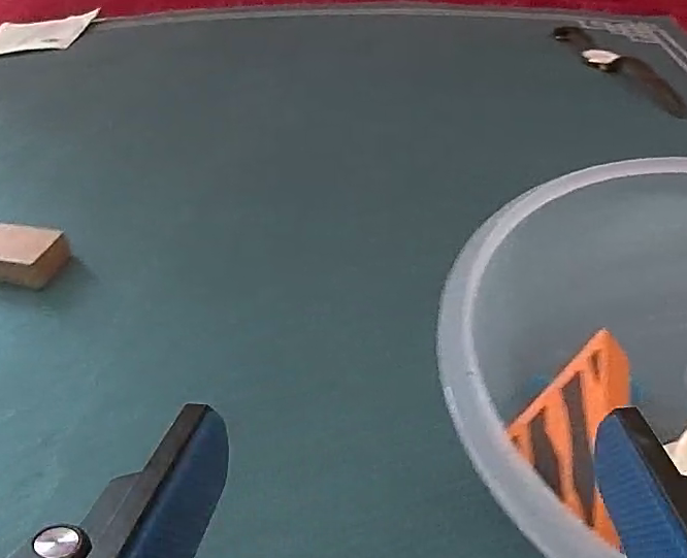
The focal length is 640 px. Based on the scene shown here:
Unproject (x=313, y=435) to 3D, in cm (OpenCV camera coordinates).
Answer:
(-1.0, 4.8, 19.3)

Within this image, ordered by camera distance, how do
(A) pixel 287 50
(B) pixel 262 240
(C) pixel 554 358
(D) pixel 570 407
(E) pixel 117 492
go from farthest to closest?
(A) pixel 287 50 → (B) pixel 262 240 → (C) pixel 554 358 → (D) pixel 570 407 → (E) pixel 117 492

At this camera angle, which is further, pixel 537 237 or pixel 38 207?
pixel 38 207

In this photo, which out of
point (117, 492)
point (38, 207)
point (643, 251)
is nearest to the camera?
point (117, 492)

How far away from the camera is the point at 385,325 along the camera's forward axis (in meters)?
0.232

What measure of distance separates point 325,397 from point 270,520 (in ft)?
0.160

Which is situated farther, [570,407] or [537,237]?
[537,237]

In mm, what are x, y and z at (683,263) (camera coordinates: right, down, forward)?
(141, -5, 240)

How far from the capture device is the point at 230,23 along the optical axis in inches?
22.81

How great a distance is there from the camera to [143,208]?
0.310 metres

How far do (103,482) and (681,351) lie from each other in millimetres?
200

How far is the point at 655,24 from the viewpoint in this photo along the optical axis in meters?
0.543

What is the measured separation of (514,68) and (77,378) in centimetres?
37.1

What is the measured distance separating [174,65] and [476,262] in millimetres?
379

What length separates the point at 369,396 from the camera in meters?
0.205

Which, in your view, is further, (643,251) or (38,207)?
(38,207)

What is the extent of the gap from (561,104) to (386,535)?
1.037 feet

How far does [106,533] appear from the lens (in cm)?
7.9

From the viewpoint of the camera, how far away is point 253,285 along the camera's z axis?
10.03 inches

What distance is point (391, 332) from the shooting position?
22.8cm

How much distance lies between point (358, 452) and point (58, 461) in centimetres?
9.8

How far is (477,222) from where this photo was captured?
0.926 feet

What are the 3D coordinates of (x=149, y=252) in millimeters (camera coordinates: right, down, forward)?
(-88, -11, 279)
